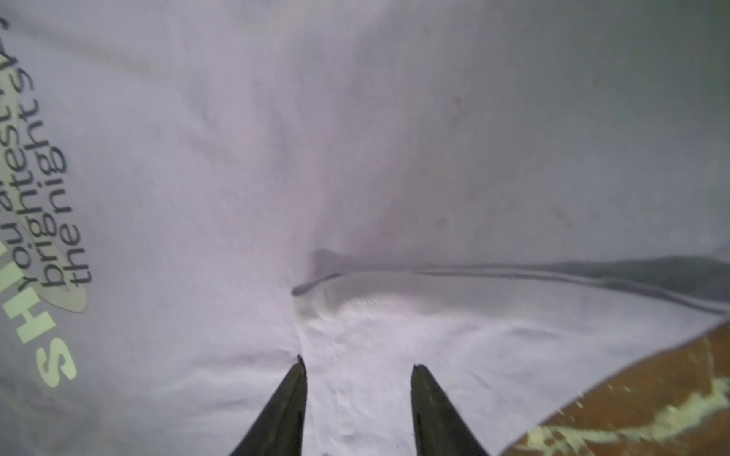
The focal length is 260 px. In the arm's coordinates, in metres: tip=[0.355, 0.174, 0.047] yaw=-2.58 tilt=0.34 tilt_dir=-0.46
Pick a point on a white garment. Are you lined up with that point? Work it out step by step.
White garment: at (409, 132)
Where the gripper would land: (366, 325)
Error right in the image: about 0.018 m
Error up in the image: about 0.085 m
Image right, in the arm's axes = (cos(yaw), sin(yaw)) = (cos(-2.58), sin(-2.58)) = (-0.846, -0.533)
Image up, in the arm's axes = (-sin(yaw), cos(yaw)) = (0.533, -0.846)
Move = error right * image right + error up * image up = 0.018 * (-0.846, -0.533) + 0.085 * (0.533, -0.846) = (0.030, -0.082) m
New position = tip + move = (0.355, 0.174) + (0.030, -0.082) = (0.385, 0.092) m
Distance to move = sqrt(0.030^2 + (-0.082)^2) = 0.087 m
Lined up (within 0.02 m)? 0.087 >= 0.02, so no
